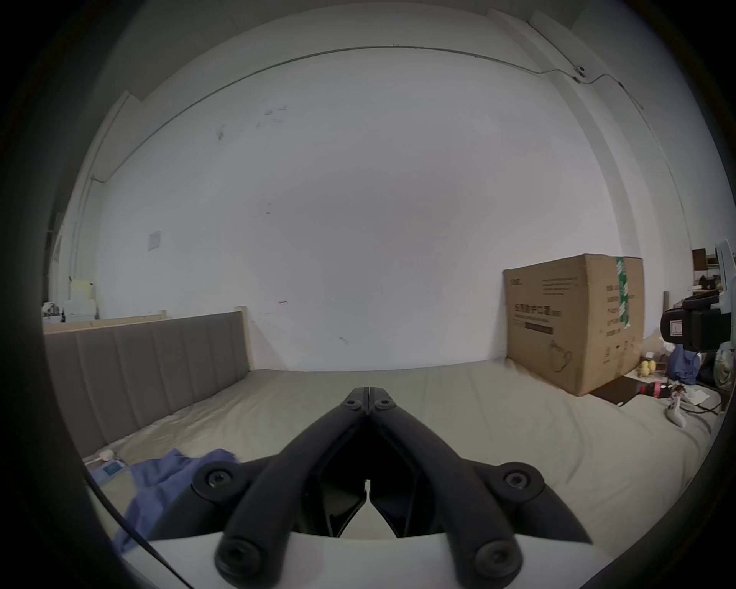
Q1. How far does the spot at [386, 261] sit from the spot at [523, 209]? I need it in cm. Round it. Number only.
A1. 94

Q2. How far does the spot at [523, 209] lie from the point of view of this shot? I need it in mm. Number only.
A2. 1065

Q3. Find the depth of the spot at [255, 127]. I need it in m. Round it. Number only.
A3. 1.20

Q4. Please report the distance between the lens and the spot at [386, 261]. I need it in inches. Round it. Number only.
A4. 45

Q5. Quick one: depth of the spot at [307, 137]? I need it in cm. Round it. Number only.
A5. 116

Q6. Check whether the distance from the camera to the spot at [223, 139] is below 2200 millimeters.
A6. Yes

